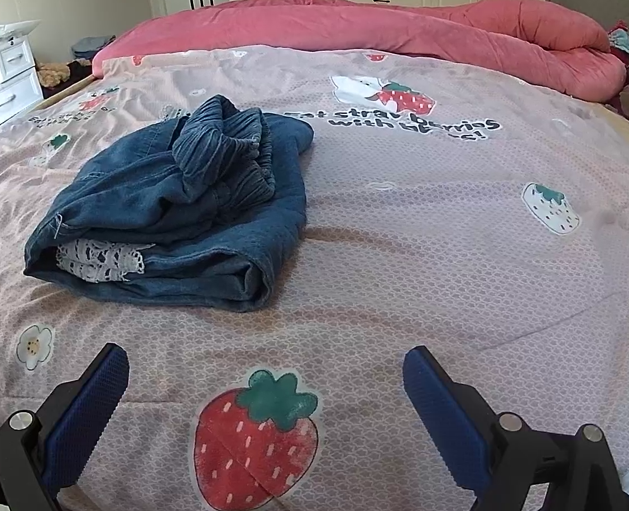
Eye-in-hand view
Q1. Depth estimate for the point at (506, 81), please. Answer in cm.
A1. Depth: 51.4 centimetres.

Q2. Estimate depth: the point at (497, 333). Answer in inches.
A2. 6.3 inches or so.

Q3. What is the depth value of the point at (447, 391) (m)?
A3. About 0.083 metres from the camera.

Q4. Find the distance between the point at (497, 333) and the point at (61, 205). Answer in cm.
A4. roughly 25.8 centimetres

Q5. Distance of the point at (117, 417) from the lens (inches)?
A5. 5.4 inches, roughly.

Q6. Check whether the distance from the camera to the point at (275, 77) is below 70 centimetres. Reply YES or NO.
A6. YES

